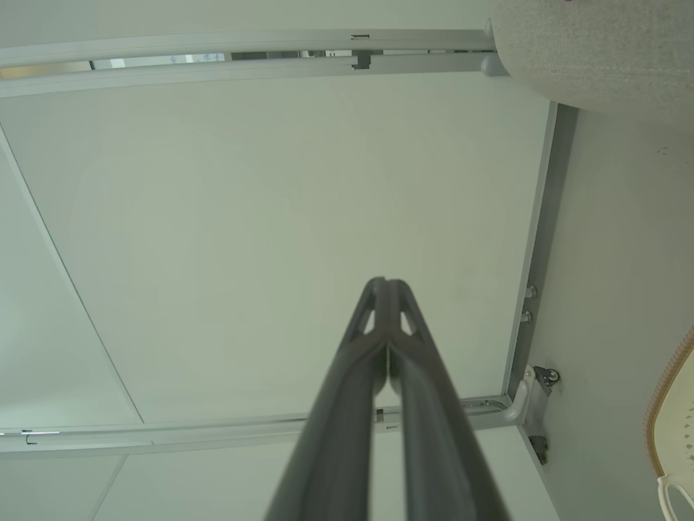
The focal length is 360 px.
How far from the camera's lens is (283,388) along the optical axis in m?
1.09

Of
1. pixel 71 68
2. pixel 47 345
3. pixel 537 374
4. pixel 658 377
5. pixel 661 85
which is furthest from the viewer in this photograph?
pixel 47 345

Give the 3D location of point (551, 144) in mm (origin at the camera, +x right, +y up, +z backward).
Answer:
(469, 267, -778)

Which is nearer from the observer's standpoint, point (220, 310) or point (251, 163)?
point (251, 163)

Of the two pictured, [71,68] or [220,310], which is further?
[220,310]

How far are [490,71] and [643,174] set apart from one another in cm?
34.7

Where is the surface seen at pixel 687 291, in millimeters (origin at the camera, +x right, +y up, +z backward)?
(532, -49, -504)

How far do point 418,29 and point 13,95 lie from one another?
0.83 meters

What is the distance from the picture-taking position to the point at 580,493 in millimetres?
826

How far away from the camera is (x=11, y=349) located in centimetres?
103.1

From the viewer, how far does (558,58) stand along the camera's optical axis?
27.9 centimetres

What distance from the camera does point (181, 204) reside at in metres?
0.84

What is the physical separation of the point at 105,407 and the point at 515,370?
50.34 inches

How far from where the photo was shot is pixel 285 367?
1.06 m

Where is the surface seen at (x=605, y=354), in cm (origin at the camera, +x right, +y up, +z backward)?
(55.0, -20.2, -71.0)

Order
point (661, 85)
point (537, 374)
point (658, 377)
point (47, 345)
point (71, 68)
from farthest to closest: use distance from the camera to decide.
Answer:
point (47, 345) > point (537, 374) > point (71, 68) > point (658, 377) > point (661, 85)

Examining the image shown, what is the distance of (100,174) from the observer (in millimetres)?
812

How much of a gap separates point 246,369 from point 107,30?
85.9 centimetres

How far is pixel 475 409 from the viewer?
1063 millimetres

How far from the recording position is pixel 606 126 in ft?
2.14

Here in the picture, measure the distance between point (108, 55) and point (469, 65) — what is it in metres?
0.71

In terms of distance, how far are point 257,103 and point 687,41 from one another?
2.358 feet

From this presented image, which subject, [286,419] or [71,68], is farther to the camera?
[286,419]
